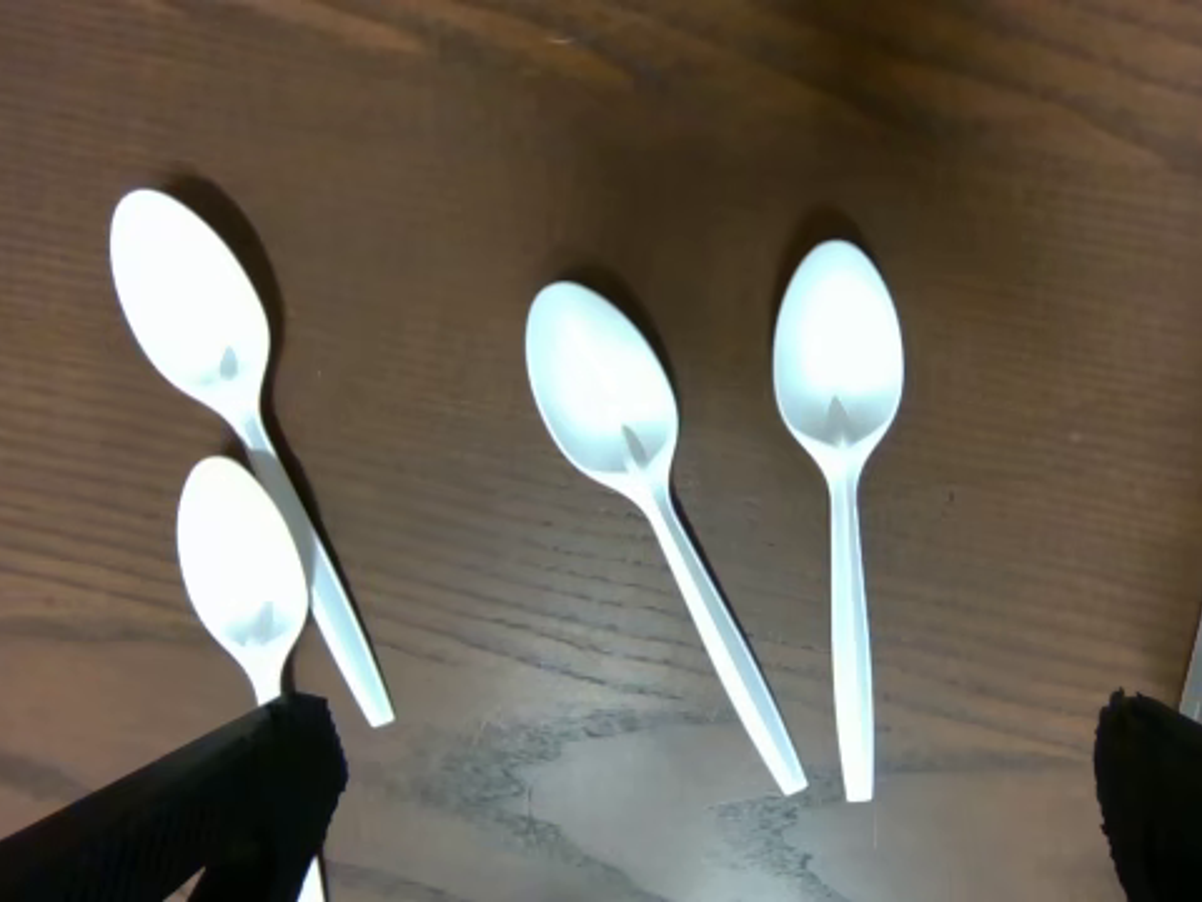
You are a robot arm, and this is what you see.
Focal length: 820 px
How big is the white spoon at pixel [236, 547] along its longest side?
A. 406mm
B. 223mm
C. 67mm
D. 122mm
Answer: C
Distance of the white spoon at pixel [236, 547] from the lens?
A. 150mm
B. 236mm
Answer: B
